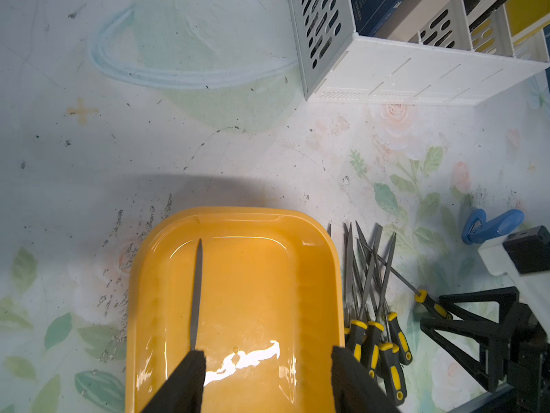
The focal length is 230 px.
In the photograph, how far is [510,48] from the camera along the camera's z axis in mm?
310

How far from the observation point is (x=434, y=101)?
0.368 metres

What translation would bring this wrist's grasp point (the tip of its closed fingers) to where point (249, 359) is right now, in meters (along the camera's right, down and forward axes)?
(-0.023, 0.088, 0.133)

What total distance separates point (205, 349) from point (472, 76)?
44.4 cm

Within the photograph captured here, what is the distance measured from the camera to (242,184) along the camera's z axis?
25.4 centimetres

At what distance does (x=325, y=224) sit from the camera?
0.283 meters

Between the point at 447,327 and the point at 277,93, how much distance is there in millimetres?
332

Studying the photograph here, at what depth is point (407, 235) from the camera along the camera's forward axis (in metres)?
0.327

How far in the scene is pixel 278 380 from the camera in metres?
0.232

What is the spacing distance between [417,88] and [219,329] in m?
0.368

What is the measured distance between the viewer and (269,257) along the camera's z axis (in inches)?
9.81

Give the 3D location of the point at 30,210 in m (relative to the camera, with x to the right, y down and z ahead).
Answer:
(-0.205, 0.003, 0.187)

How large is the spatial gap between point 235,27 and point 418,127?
0.943 ft

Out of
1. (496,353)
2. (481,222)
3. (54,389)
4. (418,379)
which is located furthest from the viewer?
(481,222)

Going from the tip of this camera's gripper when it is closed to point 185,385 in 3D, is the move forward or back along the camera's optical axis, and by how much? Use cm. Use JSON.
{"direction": "back", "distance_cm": 2.5}

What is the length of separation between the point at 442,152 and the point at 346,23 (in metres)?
0.258

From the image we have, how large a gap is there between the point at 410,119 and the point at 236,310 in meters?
0.353

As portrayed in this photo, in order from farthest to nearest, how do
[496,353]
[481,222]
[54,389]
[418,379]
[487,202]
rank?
[487,202] > [481,222] > [418,379] > [496,353] > [54,389]

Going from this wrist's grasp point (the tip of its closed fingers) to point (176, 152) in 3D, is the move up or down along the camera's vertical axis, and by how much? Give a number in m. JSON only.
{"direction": "up", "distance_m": 0.107}

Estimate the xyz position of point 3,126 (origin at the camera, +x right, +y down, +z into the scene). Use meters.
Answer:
(-0.227, -0.063, 0.191)

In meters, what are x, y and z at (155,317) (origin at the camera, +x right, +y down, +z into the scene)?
(-0.104, 0.091, 0.194)

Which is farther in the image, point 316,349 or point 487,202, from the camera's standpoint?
point 487,202

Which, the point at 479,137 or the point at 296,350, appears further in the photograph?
the point at 479,137

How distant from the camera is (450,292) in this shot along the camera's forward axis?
340mm

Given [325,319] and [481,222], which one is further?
[481,222]

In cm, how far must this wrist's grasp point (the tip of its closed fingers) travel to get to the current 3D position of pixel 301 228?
13.1

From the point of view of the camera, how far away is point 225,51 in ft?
0.888
